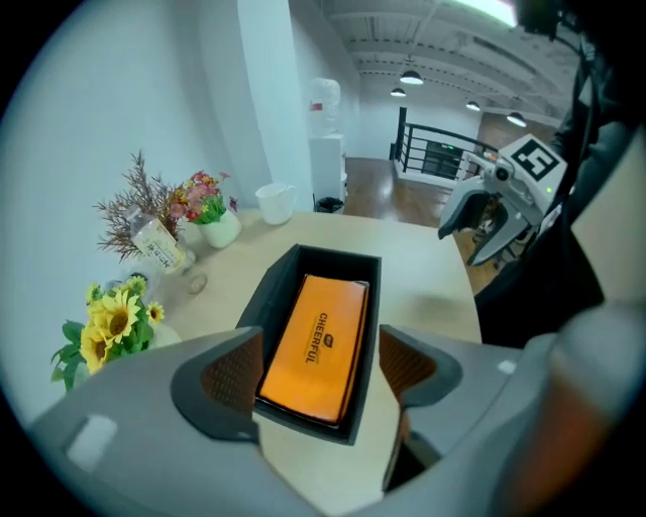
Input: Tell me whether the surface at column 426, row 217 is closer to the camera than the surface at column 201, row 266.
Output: no
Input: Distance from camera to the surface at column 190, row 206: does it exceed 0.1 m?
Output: yes
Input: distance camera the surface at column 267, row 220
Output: around 0.402 m
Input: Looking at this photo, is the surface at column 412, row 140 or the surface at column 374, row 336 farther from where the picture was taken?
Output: the surface at column 412, row 140
